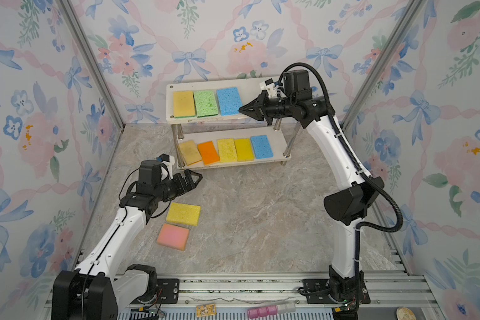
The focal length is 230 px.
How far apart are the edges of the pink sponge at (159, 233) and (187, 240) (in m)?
0.11
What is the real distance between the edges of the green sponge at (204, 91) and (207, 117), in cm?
11.3
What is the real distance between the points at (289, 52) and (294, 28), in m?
0.10
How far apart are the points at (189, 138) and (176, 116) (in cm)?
32.6
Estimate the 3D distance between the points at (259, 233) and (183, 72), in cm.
74.3
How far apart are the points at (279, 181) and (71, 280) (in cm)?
81.2
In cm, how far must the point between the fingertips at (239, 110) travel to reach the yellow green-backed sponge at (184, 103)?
18.8
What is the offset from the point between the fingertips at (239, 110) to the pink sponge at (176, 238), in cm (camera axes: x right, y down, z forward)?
-22.4, 45.3, 7.9
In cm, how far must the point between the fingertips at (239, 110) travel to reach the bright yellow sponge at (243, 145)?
29.6
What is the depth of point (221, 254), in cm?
83.3
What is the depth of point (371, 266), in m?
0.81
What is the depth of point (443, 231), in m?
0.71
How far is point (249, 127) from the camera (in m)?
1.23
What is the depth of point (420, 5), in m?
0.79
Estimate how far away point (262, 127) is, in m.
1.22
